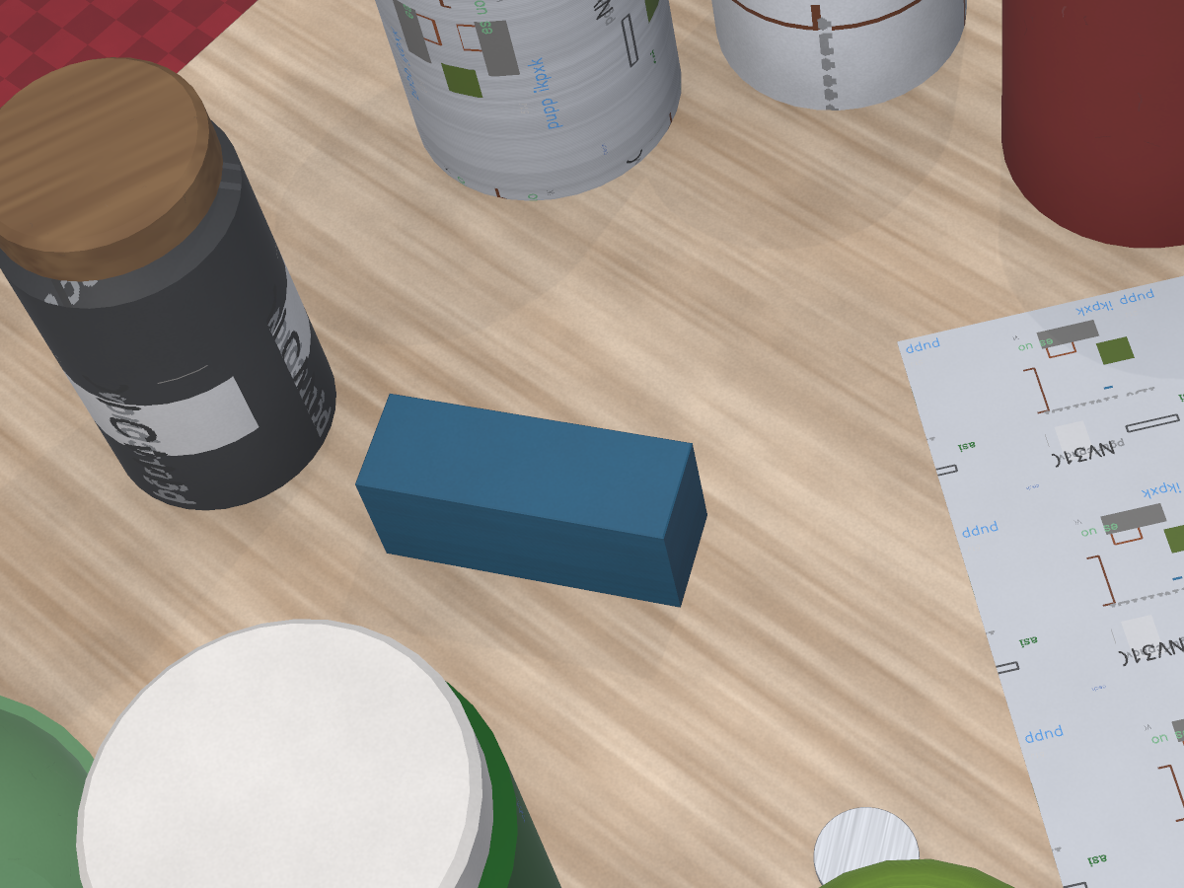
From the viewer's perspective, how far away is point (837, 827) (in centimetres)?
52.7

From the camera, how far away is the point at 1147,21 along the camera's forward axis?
1.732 ft

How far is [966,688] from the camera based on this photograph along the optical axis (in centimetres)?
54.2

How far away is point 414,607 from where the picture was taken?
1.890 feet

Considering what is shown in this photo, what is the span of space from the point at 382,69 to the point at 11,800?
24.4 centimetres

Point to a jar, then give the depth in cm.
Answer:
[160, 283], 51.6 cm

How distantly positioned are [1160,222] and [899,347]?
74 mm

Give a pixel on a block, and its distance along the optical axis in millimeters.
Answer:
[535, 498], 546 millimeters

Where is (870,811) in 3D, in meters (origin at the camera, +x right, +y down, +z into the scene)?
(0.064, 0.084, 0.528)

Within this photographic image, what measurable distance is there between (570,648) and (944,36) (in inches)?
7.88

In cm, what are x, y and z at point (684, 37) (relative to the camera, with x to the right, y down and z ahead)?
(2.7, -11.7, 66.2)

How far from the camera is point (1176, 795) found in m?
0.521

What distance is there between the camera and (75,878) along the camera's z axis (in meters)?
0.540

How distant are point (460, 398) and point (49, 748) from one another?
0.475ft

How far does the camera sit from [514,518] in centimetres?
54.8

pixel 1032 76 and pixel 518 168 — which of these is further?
pixel 518 168

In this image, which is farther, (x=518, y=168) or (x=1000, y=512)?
(x=518, y=168)

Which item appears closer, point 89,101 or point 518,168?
point 89,101

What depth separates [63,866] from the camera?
0.543 m
